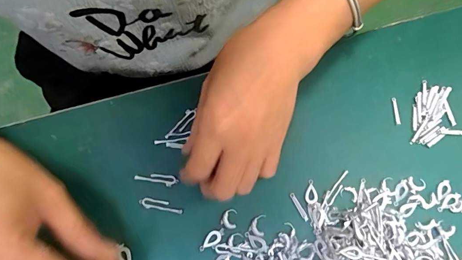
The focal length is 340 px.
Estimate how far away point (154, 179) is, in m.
0.266
